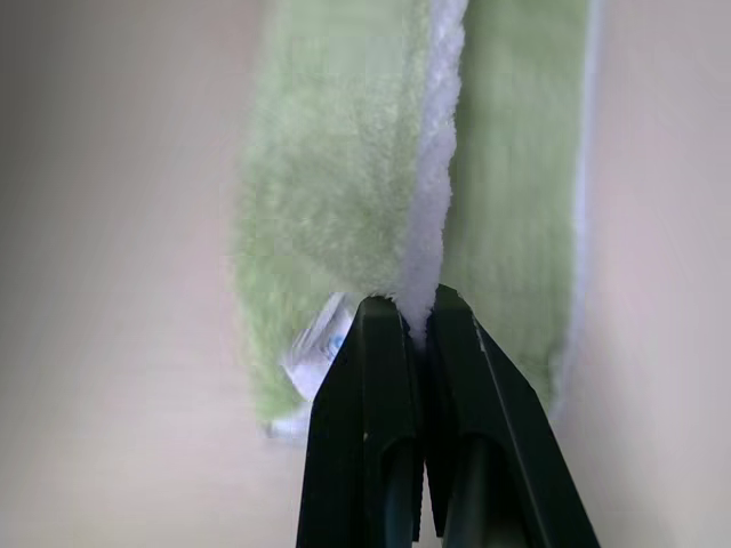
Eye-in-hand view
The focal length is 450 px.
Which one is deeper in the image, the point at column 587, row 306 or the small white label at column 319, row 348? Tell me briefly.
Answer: The point at column 587, row 306 is deeper.
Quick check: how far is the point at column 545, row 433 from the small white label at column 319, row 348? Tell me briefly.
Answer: ~0.070 m
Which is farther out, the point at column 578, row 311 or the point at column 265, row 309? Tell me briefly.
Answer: My answer is the point at column 578, row 311.
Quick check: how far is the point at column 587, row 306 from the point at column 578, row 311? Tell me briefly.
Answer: roughly 0.006 m
